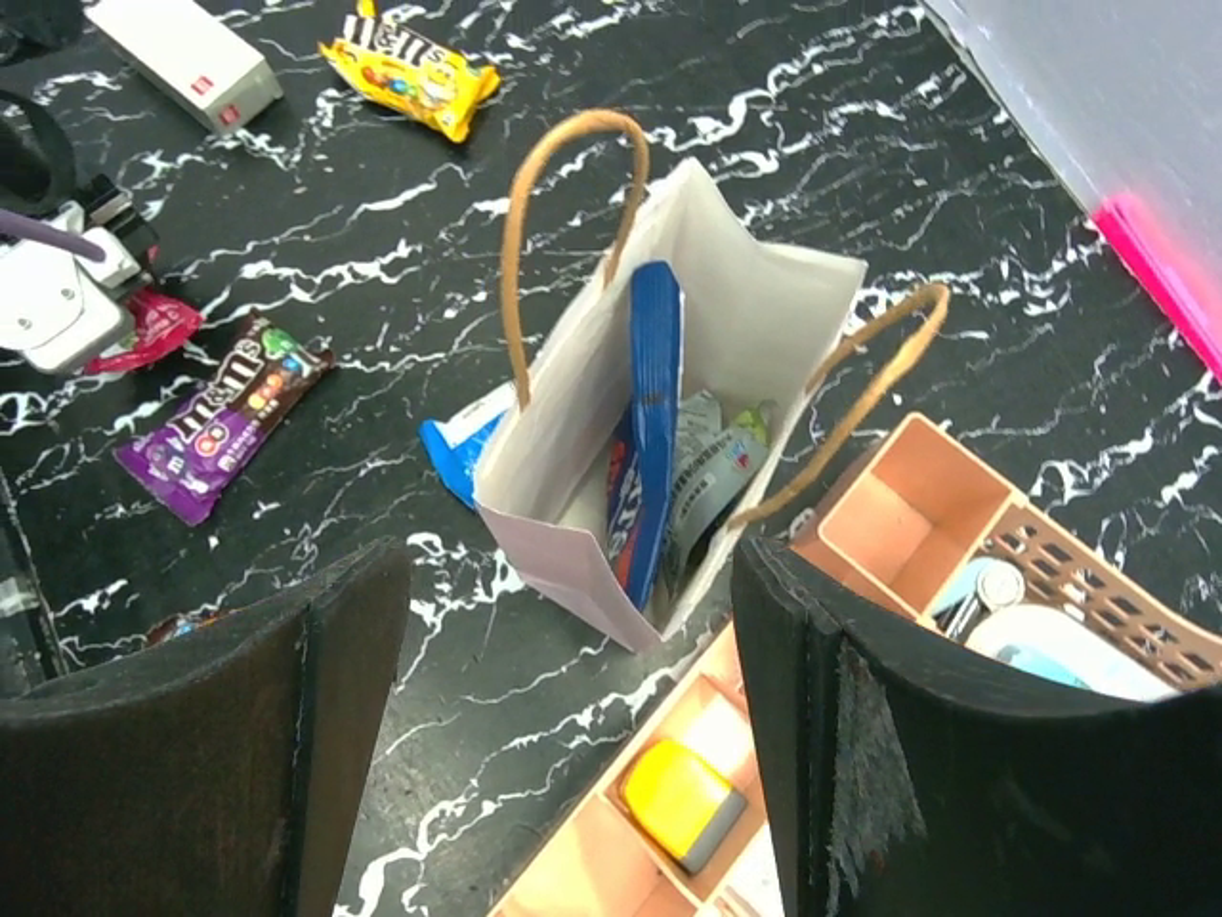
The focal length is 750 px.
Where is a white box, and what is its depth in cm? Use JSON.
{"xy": [176, 42], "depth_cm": 48.7}
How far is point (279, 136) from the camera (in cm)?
51.2
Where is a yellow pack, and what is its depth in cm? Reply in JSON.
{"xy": [388, 62], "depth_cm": 50.4}
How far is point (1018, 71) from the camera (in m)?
0.532
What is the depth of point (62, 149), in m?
0.361
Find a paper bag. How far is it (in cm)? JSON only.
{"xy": [770, 304], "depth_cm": 30.0}
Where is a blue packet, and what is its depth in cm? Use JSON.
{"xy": [642, 440], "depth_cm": 28.1}
